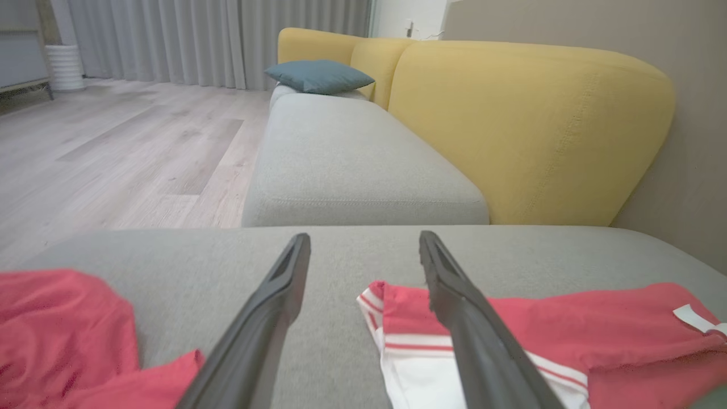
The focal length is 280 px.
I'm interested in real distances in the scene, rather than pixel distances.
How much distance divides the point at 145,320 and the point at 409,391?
0.756 ft

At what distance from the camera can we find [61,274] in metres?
0.20

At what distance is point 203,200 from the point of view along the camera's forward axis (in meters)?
1.09

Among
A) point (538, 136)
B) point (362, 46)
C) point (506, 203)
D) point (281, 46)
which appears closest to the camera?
point (538, 136)

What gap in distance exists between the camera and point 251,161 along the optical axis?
4.833 ft

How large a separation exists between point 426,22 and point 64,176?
2.09m

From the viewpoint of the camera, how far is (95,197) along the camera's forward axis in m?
1.01

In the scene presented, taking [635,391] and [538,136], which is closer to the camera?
[635,391]

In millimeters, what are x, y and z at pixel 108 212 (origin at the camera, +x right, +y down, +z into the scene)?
(-896, -14, 944)

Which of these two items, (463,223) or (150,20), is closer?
(463,223)

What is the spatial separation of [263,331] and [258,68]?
3.71m

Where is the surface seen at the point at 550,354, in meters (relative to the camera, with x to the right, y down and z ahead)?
(0.153, 0.112, 0.220)

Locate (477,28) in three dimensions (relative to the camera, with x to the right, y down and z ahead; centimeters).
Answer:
(53.6, -88.8, 127.5)

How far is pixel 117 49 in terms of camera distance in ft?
9.00

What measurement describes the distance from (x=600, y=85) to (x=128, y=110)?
2679 millimetres

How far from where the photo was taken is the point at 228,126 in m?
1.93

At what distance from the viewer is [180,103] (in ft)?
7.62

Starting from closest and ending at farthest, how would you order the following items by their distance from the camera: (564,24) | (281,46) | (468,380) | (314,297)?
(468,380) < (314,297) < (564,24) < (281,46)

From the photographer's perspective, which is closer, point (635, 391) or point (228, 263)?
point (635, 391)

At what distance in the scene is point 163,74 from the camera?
295.5cm

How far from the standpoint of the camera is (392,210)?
0.58m

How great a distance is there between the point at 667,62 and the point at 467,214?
582 millimetres

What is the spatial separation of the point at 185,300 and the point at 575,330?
0.36 meters
